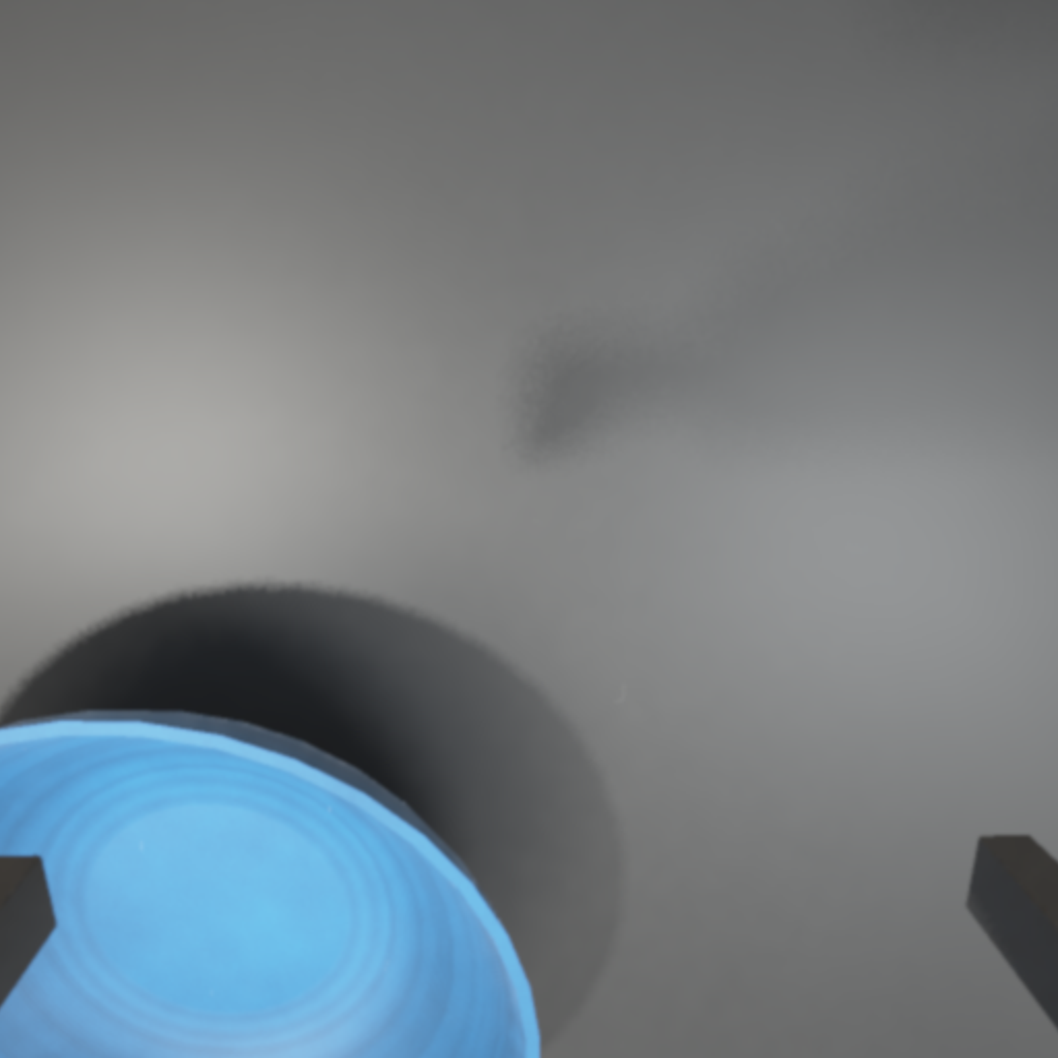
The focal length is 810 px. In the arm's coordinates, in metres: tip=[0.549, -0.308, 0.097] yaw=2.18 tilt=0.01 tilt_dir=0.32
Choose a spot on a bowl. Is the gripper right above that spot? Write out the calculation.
Bowl: pixel (226, 928)
Going straight down, the gripper lands at: (506, 539)
Offset right in the image ≈ -0.077 m
Offset up in the image ≈ -0.109 m
Image right, in the arm's axes = (cos(yaw), sin(yaw)) = (cos(2.18), sin(2.18)) = (-0.572, 0.820)
Image up, in the arm's axes = (-sin(yaw), cos(yaw)) = (-0.820, -0.572)
Move = offset right · image right + offset up · image up = -0.077 · (-0.572, 0.820) + (-0.109) · (-0.820, -0.572) = (0.133, -0.001) m
New position = tip + move = (0.549, -0.308) + (0.133, -0.001) = (0.682, -0.309) m
Distance to move = √(0.133² + (-0.001)²) = 0.133 m
Lined up (within 0.02 m)? 0.133 ≥ 0.02, so no
